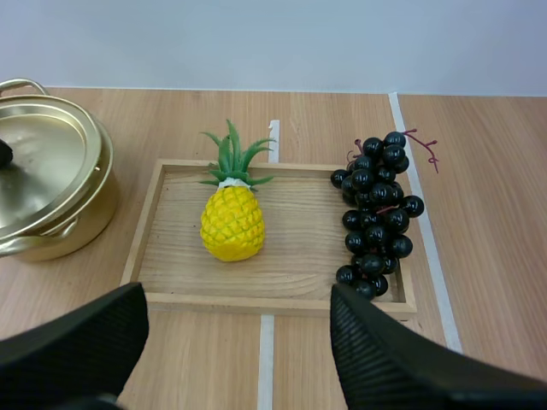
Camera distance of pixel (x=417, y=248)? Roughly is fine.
About 0.34 m

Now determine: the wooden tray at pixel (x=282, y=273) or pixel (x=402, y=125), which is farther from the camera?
Pixel (x=402, y=125)

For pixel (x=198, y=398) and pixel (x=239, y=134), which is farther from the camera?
Pixel (x=239, y=134)

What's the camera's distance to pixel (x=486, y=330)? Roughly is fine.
About 0.30 m

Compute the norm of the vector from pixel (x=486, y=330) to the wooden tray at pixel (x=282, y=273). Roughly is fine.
About 0.19 m

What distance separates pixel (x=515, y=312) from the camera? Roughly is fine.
About 0.31 m

